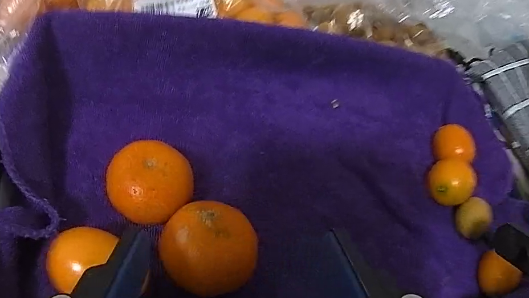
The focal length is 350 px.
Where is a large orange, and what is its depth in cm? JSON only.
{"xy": [148, 177], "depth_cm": 14.6}
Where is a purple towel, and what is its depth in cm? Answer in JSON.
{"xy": [309, 131], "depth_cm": 21.9}
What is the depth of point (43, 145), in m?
0.158
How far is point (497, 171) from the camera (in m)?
0.209
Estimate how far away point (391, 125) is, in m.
0.242
